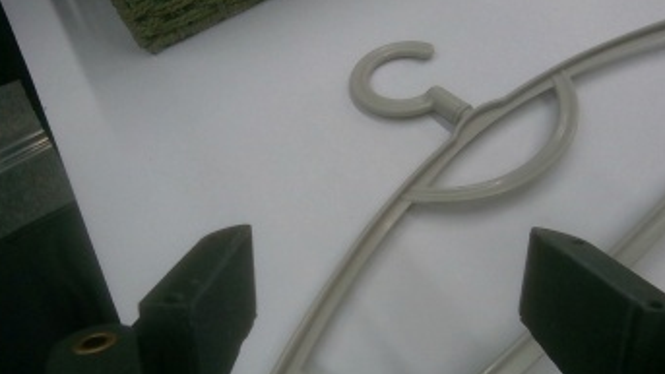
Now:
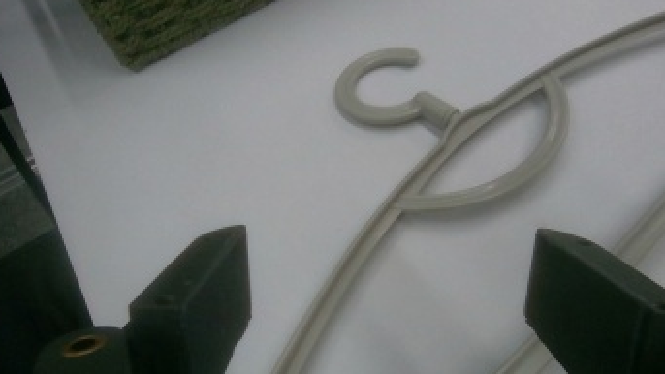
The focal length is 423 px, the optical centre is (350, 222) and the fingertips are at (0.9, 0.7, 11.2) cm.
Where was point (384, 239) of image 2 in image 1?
[393, 230]
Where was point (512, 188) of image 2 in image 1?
[519, 185]
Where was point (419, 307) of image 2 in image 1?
[424, 296]
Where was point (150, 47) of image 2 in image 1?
[168, 30]
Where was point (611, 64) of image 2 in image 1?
[622, 66]
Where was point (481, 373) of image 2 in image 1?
[481, 360]
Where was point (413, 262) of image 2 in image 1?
[420, 253]
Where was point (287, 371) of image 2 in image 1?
[298, 351]
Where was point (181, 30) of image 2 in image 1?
[199, 14]
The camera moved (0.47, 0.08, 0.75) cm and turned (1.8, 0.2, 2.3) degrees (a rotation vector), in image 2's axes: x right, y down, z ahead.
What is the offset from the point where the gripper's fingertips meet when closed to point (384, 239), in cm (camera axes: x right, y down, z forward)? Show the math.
In image 1: (393, 230)
Lens distortion: small
Without the rotation = (393, 230) rotated by (-1.8, -0.2, -2.3) degrees = (392, 242)
Shift in x = 392 - 384 = 8 px, too small to triangulate
Depth by eye ≈ 20.3 cm
Right of the camera = (x - centre x) · depth / focal length = (384 - 350) · 20.3 / 423 = 1.6 cm
Down from the camera = (y - centre y) · depth / focal length = (239 - 222) · 20.3 / 423 = 0.8 cm
Offset = (right, down, depth) - fingertips = (1.6, 0.8, 20.3) - (0.9, 0.7, 11.2) = (0.7, 0.1, 9.1) cm
If I closed now, would that point be between the fingertips? no
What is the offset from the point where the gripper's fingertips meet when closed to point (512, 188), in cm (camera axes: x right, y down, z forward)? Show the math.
In image 1: (519, 185)
Lens distortion: small
Without the rotation = (519, 185) rotated by (-1.8, -0.2, -2.3) degrees = (516, 192)
Shift in x = 516 - 512 = 4 px, too small to triangulate
Depth by eye ≈ 20.0 cm
Right of the camera = (x - centre x) · depth / focal length = (512 - 350) · 20.0 / 423 = 7.7 cm
Down from the camera = (y - centre y) · depth / focal length = (188 - 222) · 20.0 / 423 = -1.6 cm
Offset = (right, down, depth) - fingertips = (7.7, -1.6, 20.0) - (0.9, 0.7, 11.2) = (6.8, -2.3, 8.8) cm
If I closed now, would that point be between the fingertips? no
